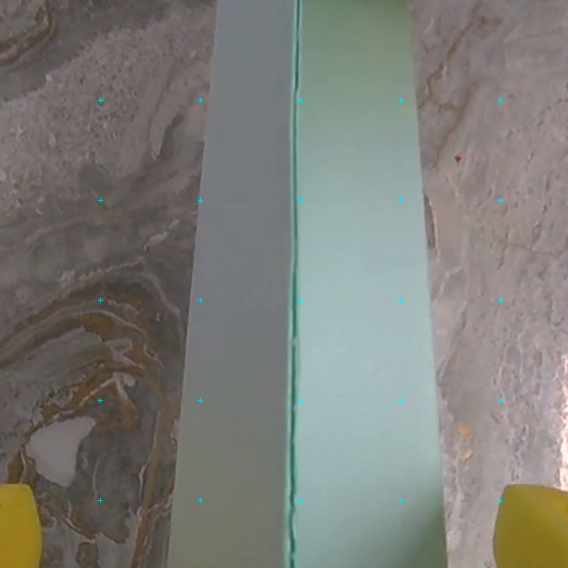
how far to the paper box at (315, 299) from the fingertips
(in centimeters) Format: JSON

{"value_cm": 3.6}

